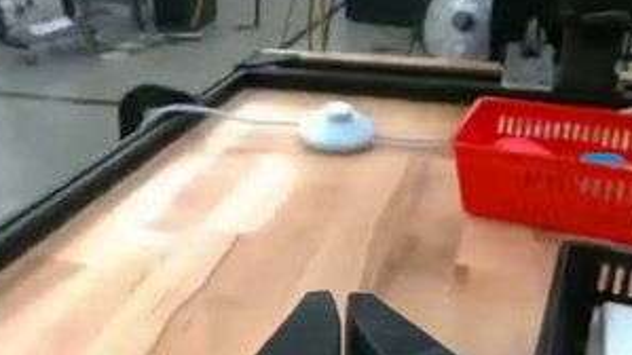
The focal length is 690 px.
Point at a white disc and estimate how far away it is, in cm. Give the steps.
Position in the image: (339, 129)
Endpoints: (299, 127), (373, 127)
Size in the image = 373 − 299 = 74 px
Actual size ≈ 6.1 cm
Depth = focal length × actual size ÷ size in the image = 690 × 6.1 ÷ 74 = 56.9 cm
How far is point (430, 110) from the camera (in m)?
0.63
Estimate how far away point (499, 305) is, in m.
0.36
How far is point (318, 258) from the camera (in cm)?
41.1
